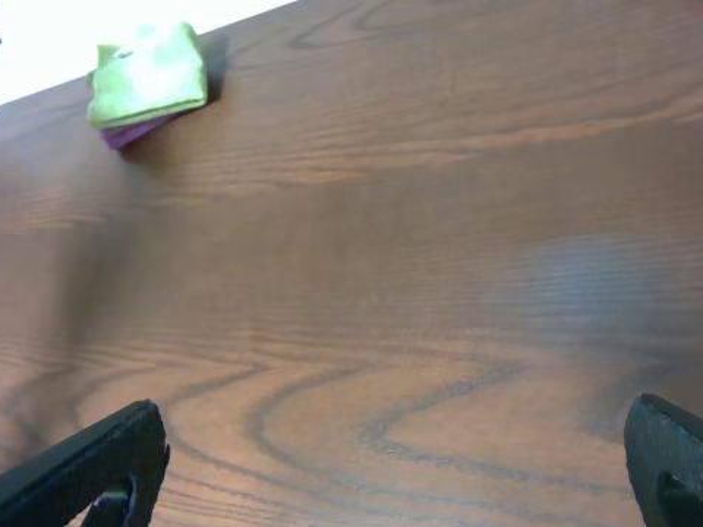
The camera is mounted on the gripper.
**Question:** For this image, determine the depth of the cloth at <148, 69>. Answer in mm.
**Answer:** approx. 629 mm

**Question:** For this image, determine the depth of point <394, 151>. Answer in mm.
**Answer:** approx. 432 mm

**Question:** For this image, determine the depth of point <372, 223>. Answer in mm.
**Answer:** approx. 401 mm

**Question:** For this image, determine the depth of point <684, 94>. Answer in mm.
**Answer:** approx. 332 mm

**Question:** For this image, determine the depth of point <541, 353>. Answer in mm.
**Answer:** approx. 288 mm

